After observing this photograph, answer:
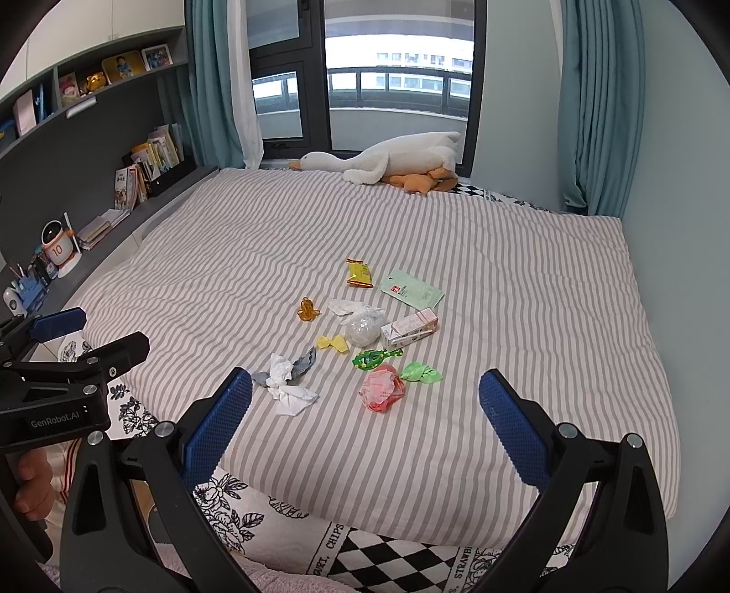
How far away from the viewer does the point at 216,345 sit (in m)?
0.57

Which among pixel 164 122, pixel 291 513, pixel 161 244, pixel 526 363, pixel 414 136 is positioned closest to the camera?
pixel 291 513

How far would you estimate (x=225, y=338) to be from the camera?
23.19 inches

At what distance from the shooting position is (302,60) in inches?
39.38

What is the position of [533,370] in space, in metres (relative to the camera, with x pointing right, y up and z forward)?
(0.365, -0.165, 0.512)

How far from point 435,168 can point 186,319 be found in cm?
100.8

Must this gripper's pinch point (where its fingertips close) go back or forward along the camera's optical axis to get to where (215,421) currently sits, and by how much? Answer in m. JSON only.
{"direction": "back", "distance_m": 0.048}

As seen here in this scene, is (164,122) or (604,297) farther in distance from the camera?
(164,122)

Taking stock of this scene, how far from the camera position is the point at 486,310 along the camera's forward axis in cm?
63.2

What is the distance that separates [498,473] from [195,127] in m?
1.91

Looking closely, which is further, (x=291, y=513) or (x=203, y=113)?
(x=203, y=113)

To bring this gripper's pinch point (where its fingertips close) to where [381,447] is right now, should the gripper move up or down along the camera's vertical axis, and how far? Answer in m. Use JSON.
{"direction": "down", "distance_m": 0.215}

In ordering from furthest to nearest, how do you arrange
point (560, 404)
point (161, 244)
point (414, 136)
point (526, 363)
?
point (414, 136) > point (161, 244) > point (526, 363) > point (560, 404)

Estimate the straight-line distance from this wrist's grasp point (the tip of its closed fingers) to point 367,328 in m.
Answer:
0.44

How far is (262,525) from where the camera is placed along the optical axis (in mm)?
334

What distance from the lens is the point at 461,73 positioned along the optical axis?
0.94 m

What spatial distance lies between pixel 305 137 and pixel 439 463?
60.17 inches

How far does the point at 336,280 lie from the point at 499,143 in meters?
0.97

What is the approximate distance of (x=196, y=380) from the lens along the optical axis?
1.589ft

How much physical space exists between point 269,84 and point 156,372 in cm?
144.8

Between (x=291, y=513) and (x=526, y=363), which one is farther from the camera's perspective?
(x=526, y=363)

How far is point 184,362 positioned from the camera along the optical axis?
52.0cm

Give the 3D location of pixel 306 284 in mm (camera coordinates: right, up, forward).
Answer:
(-148, 23, 710)

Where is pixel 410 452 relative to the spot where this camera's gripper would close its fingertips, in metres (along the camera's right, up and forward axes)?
(0.074, -0.224, 0.274)

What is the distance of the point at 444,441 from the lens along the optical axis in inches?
16.16

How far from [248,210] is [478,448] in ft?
3.42

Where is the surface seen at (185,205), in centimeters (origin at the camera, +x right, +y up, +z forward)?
(-79.5, 39.5, 102.0)
